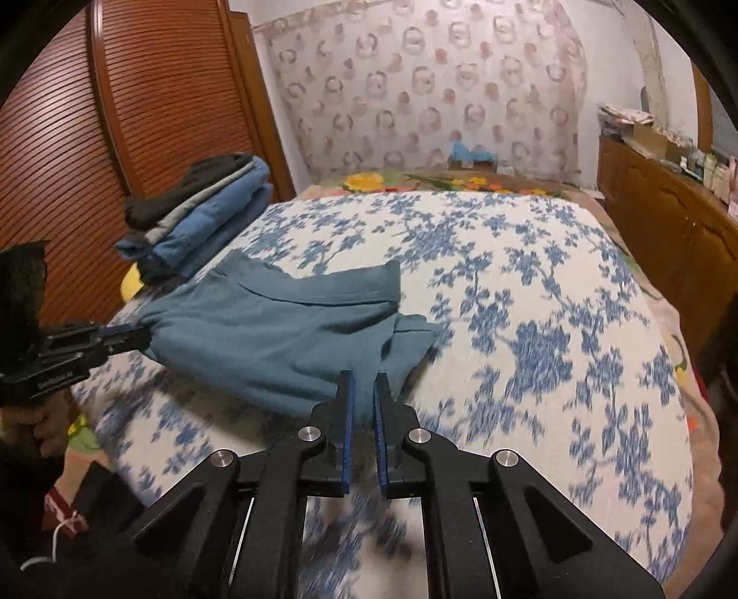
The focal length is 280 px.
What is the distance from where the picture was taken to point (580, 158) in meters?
1.344

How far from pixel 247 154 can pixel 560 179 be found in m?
2.040

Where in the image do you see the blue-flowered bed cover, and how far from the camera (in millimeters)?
[554,323], 179 millimeters

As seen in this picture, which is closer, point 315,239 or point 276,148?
point 315,239

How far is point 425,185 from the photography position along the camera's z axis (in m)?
1.180

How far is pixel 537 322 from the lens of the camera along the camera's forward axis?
184mm

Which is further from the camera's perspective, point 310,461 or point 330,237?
point 330,237

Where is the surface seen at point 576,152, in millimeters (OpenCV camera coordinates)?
(1486, -1056, 1325)

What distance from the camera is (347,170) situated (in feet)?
6.888

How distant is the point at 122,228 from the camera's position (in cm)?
66.3

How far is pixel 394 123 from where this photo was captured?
172.9cm

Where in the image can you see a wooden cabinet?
(669, 217)

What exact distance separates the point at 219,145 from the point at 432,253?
1137mm

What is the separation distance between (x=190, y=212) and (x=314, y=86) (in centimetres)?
202.1

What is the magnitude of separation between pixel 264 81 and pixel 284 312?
94.35 inches

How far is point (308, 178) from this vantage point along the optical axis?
2250 mm

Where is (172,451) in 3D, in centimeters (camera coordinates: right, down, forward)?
(-14.0, 10.9, 15.6)

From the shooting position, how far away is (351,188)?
1284 mm

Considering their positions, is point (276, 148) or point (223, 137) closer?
point (223, 137)

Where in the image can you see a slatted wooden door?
(92, 138)
